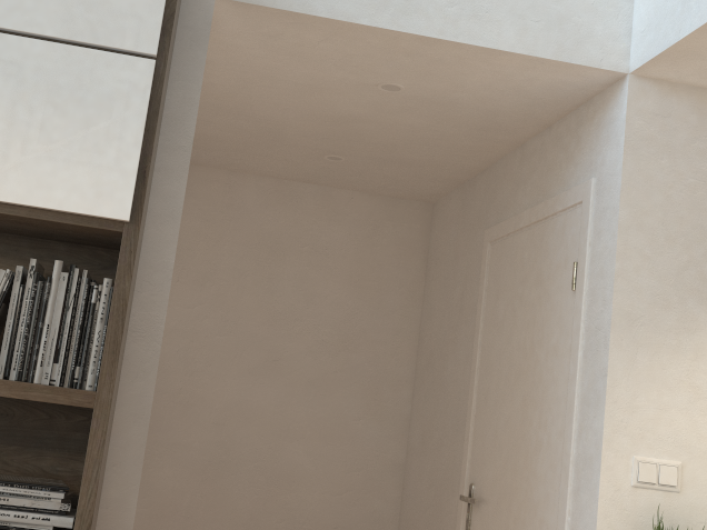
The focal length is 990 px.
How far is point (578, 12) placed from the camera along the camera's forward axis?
285 centimetres

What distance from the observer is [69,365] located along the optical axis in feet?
7.31

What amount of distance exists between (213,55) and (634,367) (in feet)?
5.15

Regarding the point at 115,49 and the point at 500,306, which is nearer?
the point at 115,49

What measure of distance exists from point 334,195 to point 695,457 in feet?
7.77

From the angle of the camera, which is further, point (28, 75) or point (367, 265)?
point (367, 265)

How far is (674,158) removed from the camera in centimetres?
286

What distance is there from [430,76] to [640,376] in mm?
1088

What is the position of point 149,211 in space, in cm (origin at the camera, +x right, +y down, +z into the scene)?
(-53, -14, 253)

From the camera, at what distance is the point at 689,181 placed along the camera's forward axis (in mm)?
2854

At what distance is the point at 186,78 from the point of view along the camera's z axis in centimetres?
260

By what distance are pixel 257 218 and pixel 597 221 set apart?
205cm

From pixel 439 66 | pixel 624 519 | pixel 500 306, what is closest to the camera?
pixel 624 519

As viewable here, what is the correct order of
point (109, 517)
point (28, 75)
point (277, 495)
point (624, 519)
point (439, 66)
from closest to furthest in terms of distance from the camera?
point (28, 75) < point (109, 517) < point (624, 519) < point (439, 66) < point (277, 495)

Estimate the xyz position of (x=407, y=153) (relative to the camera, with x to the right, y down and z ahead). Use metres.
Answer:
(0.22, -0.45, 3.97)

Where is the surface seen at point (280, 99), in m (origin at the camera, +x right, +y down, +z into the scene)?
(-0.26, -0.59, 3.46)

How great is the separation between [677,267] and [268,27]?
4.40 ft

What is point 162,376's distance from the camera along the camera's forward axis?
4436mm

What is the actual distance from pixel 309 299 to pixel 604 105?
199 centimetres

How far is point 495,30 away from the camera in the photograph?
2794 millimetres

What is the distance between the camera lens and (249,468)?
14.6ft

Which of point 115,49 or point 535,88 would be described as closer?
point 115,49

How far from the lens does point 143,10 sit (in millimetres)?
2243
